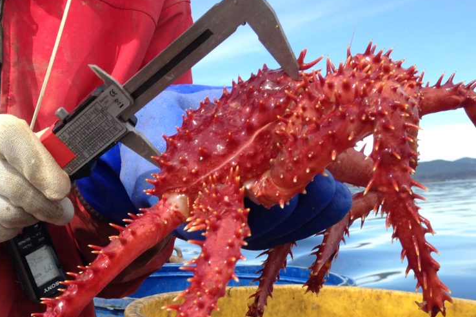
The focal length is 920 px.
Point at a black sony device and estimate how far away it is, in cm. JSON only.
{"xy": [36, 262], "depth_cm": 56.3}
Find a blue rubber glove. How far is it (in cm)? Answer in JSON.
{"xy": [134, 176], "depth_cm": 58.9}
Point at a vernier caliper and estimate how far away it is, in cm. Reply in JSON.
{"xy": [127, 101], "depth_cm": 51.3}
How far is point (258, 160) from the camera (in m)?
0.552
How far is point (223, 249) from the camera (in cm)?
49.6
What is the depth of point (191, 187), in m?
0.553
